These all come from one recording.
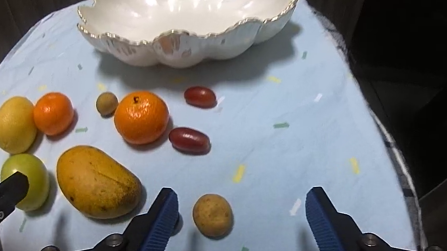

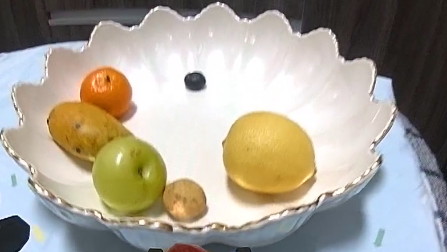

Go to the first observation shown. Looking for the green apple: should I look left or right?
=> Left
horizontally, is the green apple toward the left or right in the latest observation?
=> Left
